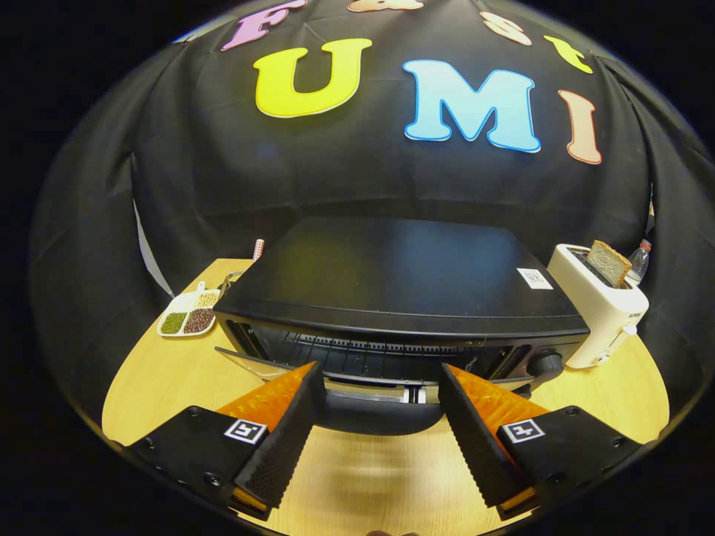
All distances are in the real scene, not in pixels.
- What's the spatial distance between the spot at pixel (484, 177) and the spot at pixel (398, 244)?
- 41.6 cm
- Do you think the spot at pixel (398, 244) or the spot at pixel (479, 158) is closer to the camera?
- The spot at pixel (398, 244)
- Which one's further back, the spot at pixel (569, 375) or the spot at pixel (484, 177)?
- The spot at pixel (484, 177)
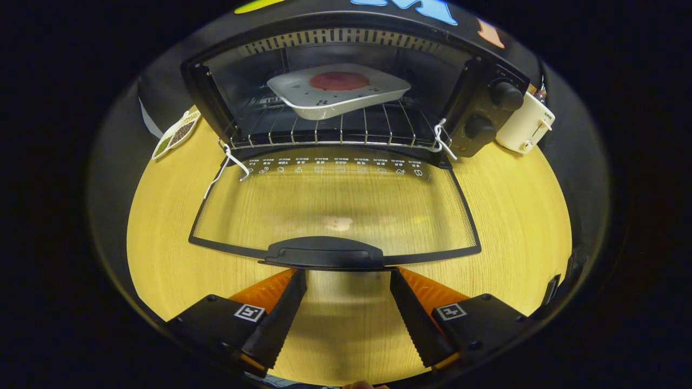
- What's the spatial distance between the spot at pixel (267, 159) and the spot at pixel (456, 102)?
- 23.6 cm
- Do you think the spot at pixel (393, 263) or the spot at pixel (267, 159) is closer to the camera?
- The spot at pixel (393, 263)
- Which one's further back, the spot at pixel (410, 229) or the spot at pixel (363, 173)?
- The spot at pixel (363, 173)
